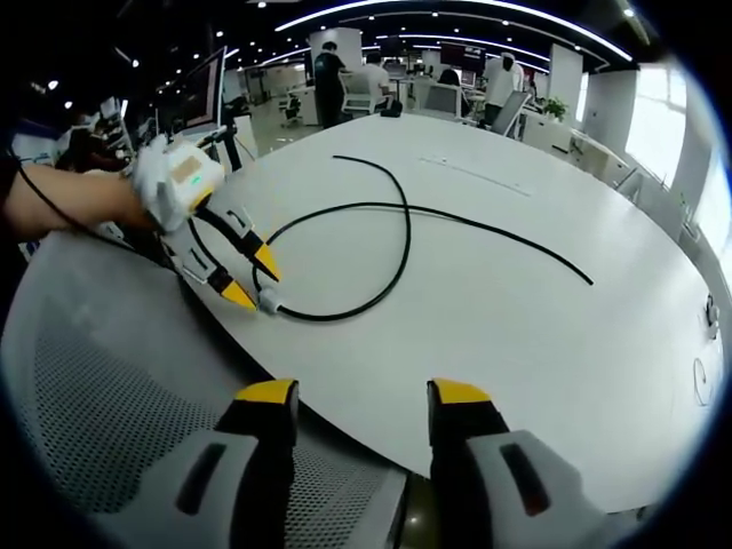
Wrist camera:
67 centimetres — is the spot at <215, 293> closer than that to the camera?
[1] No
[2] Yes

[2] Yes

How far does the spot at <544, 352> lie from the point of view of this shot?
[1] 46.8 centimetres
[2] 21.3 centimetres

[2] 21.3 centimetres

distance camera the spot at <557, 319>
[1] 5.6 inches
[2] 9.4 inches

[2] 9.4 inches

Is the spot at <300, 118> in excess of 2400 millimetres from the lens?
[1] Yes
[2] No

[1] Yes

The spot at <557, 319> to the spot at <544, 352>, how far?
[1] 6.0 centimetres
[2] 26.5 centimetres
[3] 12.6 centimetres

[1] 6.0 centimetres

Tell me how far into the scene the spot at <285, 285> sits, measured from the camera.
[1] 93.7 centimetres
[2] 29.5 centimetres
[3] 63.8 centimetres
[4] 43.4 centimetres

[2] 29.5 centimetres

